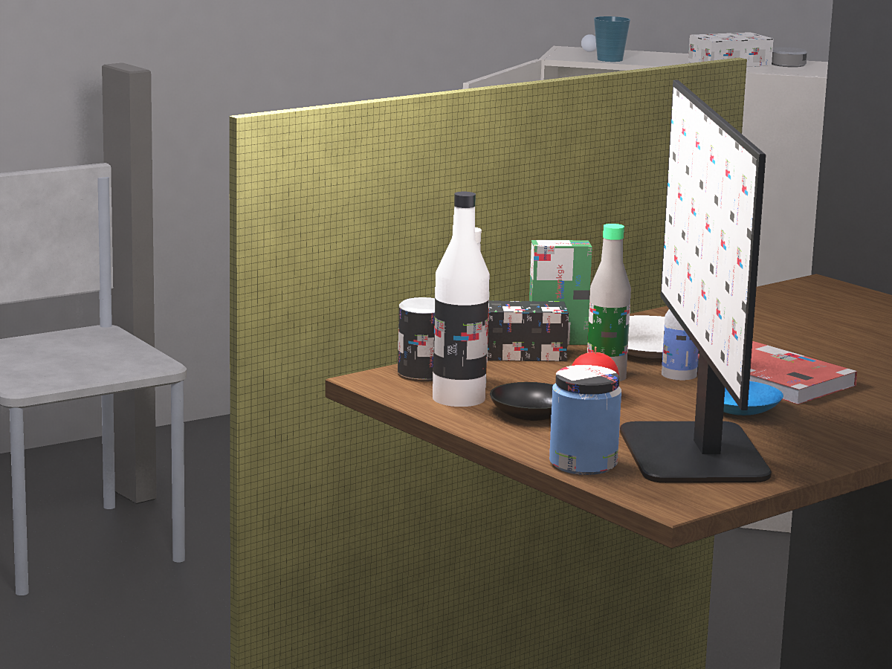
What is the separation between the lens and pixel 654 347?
3266 mm

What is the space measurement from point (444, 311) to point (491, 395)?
0.135 meters

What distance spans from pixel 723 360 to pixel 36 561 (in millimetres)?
2545

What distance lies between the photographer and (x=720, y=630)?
4.499 m

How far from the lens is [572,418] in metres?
2.696

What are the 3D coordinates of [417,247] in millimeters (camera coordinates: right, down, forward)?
(-47, -142, 3423)

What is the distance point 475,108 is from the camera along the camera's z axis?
3.431m

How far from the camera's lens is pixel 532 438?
9.347 ft

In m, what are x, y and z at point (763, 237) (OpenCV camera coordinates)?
(0.737, -0.226, 4.864)

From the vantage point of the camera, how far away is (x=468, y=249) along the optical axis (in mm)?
2927

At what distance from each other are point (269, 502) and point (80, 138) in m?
2.224

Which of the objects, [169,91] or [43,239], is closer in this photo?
[43,239]

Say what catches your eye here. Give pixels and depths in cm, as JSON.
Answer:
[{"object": "box", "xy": [563, 280], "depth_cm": 324.9}, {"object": "jar", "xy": [585, 420], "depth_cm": 269.2}]

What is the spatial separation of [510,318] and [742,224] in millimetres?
714

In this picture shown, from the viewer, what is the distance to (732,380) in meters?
2.564

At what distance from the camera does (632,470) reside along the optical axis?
2.741 metres

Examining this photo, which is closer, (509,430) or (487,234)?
(509,430)

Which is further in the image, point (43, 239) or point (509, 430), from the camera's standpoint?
point (43, 239)
